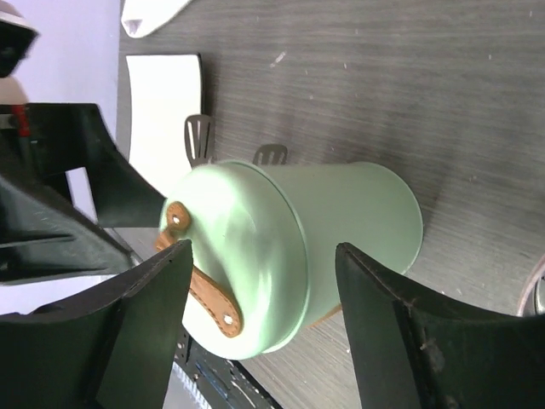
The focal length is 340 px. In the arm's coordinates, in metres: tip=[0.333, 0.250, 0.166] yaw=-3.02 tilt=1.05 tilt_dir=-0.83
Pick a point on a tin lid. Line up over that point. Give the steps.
Tin lid: at (244, 234)
Spot straight below the gripper: (267, 247)
Error right in the image ≈ -0.011 m
Error up in the image ≈ 0.005 m
Image right, in the arm's axes = (cos(yaw), sin(yaw)) = (cos(-3.02), sin(-3.02)) = (-0.993, -0.121)
Image up, in the arm's axes = (-sin(yaw), cos(yaw)) = (0.121, -0.993)
Move = error right × image right + error up × image up = -0.011 × (-0.993, -0.121) + 0.005 × (0.121, -0.993) = (0.012, -0.004) m
Target = tip + move = (0.333, 0.250) + (0.012, -0.004) = (0.345, 0.246) m
Distance to move = √(0.012² + (-0.004)²) = 0.013 m
Lined up before moving (within 0.02 m)? 0.013 < 0.02, so yes
